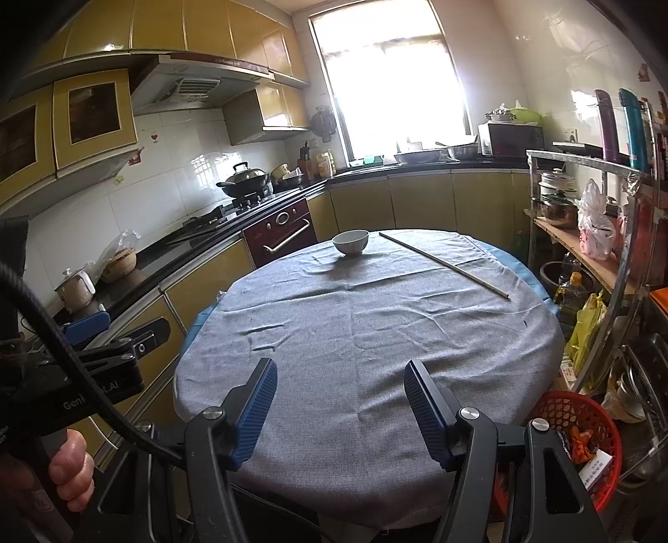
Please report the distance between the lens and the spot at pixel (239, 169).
Somewhere near 1.35 m.
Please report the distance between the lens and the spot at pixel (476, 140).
Somewhere near 1.49 m.
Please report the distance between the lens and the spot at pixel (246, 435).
Somewhere near 0.08 m.
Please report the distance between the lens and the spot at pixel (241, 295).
Somewhere near 0.72 m.
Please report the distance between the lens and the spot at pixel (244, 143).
Somewhere near 1.62 m.
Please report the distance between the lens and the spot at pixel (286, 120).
Somewhere near 1.66 m.
